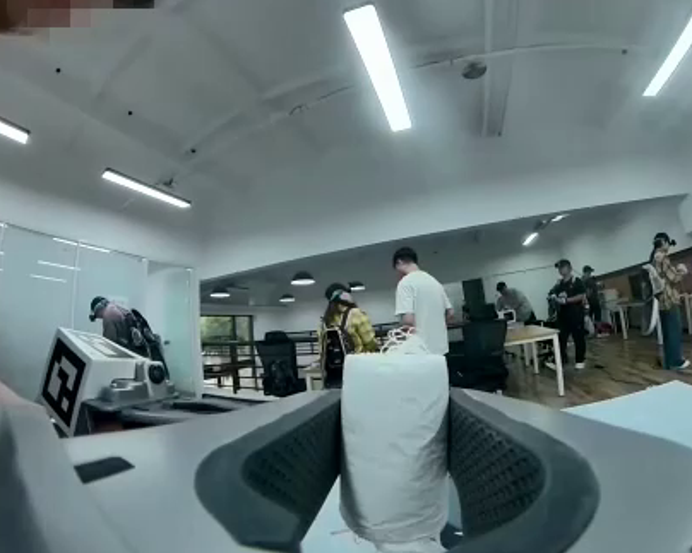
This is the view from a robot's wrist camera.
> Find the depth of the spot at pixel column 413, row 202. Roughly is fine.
3.3 m
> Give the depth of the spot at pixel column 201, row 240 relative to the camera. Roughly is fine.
5.0 m
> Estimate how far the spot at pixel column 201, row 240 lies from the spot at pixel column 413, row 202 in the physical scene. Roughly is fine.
4.1 m
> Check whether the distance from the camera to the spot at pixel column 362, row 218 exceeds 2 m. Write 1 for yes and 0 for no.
1
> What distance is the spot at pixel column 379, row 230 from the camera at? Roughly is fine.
3.4 m
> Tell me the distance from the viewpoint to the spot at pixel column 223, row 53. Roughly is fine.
2.0 m
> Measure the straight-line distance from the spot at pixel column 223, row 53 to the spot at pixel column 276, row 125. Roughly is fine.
1.1 m
